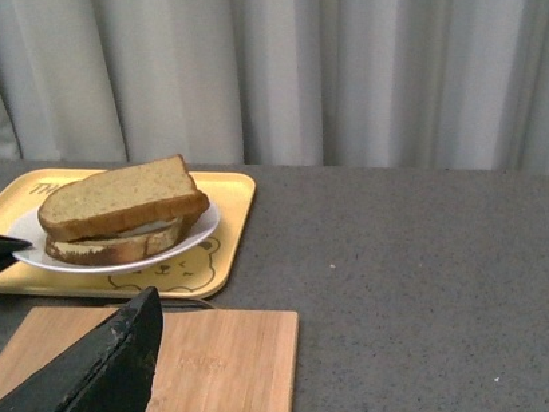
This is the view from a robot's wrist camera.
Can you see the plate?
yes
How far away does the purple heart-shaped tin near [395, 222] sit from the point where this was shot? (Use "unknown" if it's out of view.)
unknown
